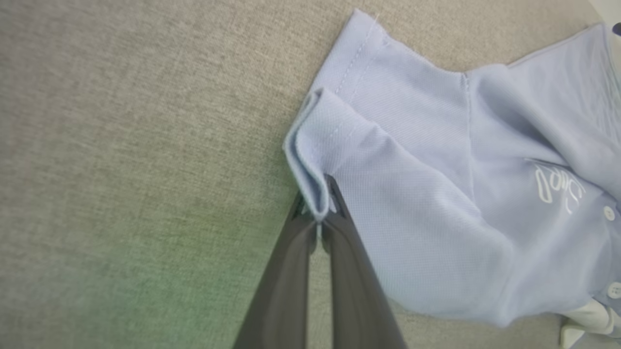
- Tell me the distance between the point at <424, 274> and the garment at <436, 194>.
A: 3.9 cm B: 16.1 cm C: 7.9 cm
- A
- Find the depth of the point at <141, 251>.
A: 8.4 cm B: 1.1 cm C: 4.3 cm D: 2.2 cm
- A
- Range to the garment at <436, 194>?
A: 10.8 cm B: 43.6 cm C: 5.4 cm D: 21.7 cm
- A
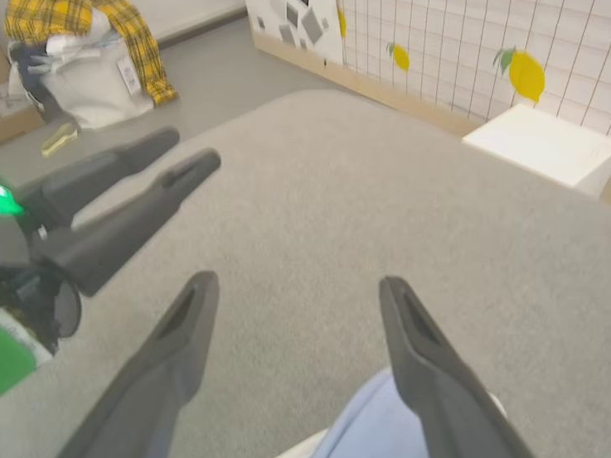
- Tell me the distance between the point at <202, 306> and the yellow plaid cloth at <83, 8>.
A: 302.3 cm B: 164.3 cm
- B
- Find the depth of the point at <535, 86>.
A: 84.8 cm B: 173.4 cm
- A
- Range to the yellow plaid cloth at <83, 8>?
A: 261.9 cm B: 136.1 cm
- B
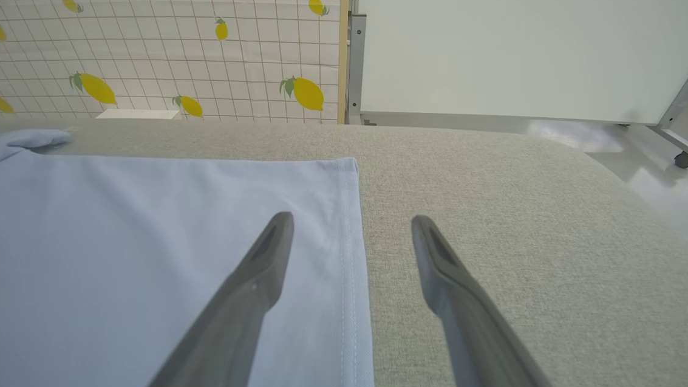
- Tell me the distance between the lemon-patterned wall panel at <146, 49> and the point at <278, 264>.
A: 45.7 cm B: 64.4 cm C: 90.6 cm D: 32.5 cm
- C
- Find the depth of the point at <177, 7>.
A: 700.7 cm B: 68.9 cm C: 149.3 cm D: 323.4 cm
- B
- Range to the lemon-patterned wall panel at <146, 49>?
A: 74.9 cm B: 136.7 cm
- A
